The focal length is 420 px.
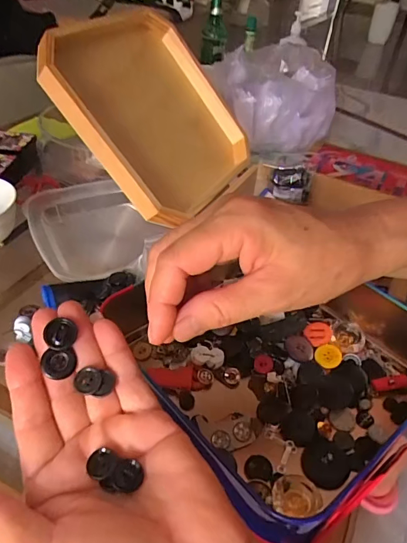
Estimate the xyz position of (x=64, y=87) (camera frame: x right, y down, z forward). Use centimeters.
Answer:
(-14.1, -18.6, 43.1)

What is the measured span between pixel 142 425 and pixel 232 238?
0.338 ft

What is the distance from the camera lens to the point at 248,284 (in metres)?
0.216

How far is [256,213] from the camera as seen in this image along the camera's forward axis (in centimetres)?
20.6

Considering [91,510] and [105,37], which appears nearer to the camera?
[91,510]

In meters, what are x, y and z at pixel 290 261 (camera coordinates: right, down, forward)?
(0.044, -0.005, 0.212)

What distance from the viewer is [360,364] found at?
0.324 metres

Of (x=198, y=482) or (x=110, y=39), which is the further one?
(x=110, y=39)

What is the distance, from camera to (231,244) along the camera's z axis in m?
0.206

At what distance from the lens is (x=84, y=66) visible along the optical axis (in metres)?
0.492

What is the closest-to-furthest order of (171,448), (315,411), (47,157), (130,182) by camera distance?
(171,448) → (315,411) → (130,182) → (47,157)

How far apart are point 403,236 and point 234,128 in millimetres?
452

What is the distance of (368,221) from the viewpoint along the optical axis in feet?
0.776

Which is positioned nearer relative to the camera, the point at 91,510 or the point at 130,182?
the point at 91,510

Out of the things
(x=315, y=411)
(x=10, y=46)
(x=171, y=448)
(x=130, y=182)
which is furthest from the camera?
(x=10, y=46)

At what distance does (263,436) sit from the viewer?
10.80 inches

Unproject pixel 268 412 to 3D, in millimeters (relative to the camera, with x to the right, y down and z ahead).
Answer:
(45, 99, 290)

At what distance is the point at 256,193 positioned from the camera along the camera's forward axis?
0.654 metres

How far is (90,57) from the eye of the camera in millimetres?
491

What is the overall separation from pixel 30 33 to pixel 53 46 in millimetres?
860

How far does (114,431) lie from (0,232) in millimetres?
410

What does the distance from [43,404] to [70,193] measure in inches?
19.12

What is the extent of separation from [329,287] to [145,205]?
0.968ft
